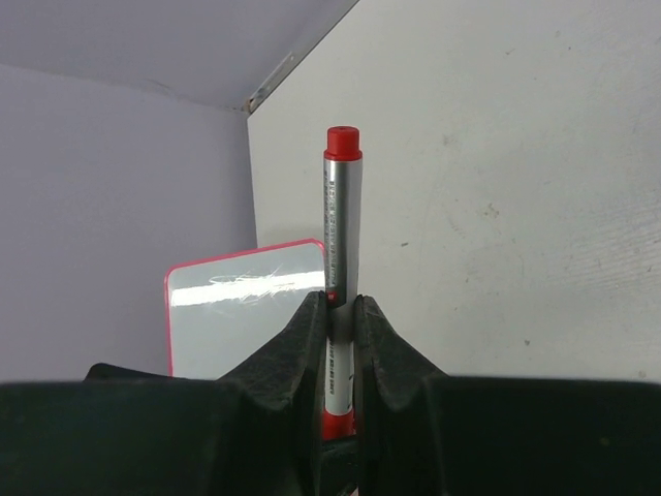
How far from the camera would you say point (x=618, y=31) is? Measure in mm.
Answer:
337mm or so.
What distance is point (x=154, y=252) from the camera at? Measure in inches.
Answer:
Roughly 32.0in.
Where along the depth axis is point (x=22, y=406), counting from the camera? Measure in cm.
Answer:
3.3cm, roughly.
